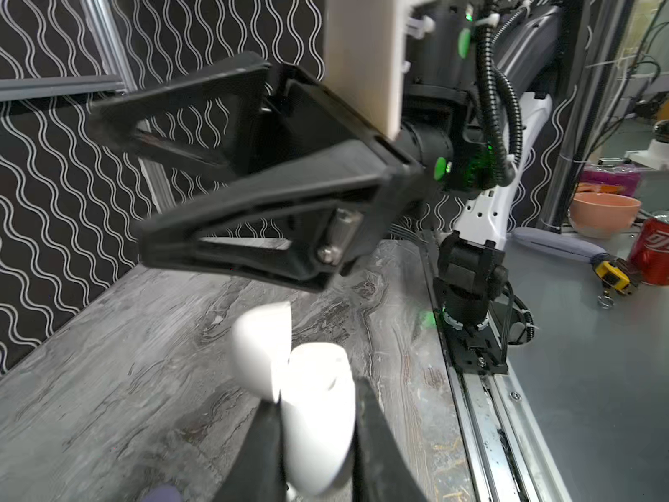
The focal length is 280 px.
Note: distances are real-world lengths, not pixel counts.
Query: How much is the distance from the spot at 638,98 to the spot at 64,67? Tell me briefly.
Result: Somewhere around 1140 millimeters.
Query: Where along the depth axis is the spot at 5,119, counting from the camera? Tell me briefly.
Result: The depth is 466 millimeters.
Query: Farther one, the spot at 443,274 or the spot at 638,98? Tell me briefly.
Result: The spot at 638,98 is the more distant one.
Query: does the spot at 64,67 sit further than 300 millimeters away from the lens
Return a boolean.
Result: true
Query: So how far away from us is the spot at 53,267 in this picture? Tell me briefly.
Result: Looks like 552 millimeters.
